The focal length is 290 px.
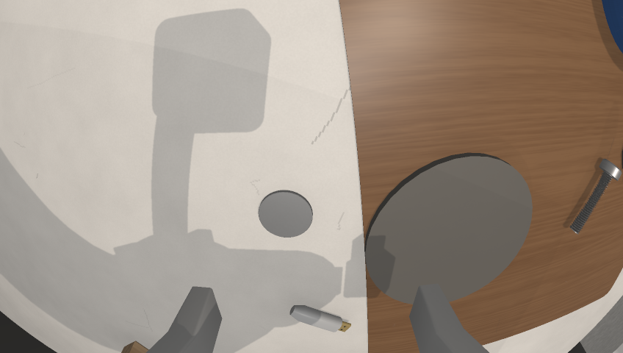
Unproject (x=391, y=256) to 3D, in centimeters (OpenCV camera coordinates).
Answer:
(3.8, 3.8, 13.4)

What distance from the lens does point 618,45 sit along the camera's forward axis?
0.082m

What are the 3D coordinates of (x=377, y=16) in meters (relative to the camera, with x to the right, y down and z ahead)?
(0.024, -0.057, 0.093)

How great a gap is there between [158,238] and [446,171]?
14.5cm

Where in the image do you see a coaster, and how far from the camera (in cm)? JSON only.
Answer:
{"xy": [449, 227], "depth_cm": 12.6}

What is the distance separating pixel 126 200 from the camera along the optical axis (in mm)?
132

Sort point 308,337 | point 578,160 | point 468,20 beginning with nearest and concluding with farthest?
point 468,20, point 578,160, point 308,337

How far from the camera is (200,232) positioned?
0.138 metres

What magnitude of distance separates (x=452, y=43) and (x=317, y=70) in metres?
0.053

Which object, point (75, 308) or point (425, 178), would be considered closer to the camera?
point (425, 178)

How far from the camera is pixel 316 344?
17.7 centimetres

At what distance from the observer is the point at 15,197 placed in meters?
0.137

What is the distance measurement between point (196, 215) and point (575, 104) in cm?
19.5

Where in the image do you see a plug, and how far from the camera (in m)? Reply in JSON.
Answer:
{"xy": [319, 318], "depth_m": 0.153}

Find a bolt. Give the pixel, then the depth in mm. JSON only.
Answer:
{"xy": [599, 189], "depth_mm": 109}

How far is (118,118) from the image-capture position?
0.369 ft

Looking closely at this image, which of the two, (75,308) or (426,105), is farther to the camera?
(75,308)

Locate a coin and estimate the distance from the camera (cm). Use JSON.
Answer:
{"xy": [285, 213], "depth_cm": 12.9}

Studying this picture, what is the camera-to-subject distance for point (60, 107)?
4.31 inches

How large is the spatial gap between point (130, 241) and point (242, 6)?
0.446 ft

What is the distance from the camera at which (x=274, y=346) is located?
0.180 m
